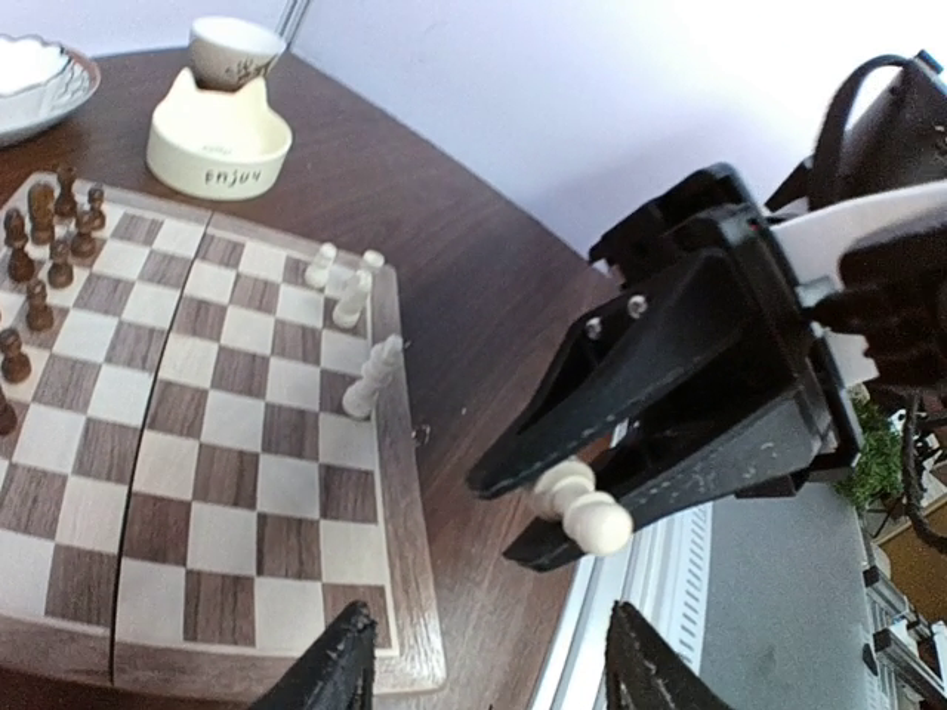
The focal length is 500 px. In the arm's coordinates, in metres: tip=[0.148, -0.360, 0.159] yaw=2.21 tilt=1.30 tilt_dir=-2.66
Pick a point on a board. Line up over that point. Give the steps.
Board: at (412, 579)
Where the gripper would land: (335, 698)
Offset right in the picture ≈ 0.028 m
Offset up in the picture ≈ 0.064 m
Picture right, in the arm's axes = (cos(yaw), sin(yaw)) = (cos(2.21), sin(2.21)) = (-0.597, 0.803)
Picture up, in the arm's axes = (-sin(yaw), cos(yaw)) = (-0.803, -0.597)
Move = offset right * picture right + offset up * picture up = 0.028 * (-0.597, 0.803) + 0.064 * (-0.803, -0.597) = (-0.068, -0.016) m
New position = tip + move = (0.148, -0.360) + (-0.068, -0.016) = (0.080, -0.376) m
Length of the move = sqrt((-0.068)^2 + (-0.016)^2) = 0.070 m
Already lined up (within 0.02 m)? 0.070 >= 0.02, so no
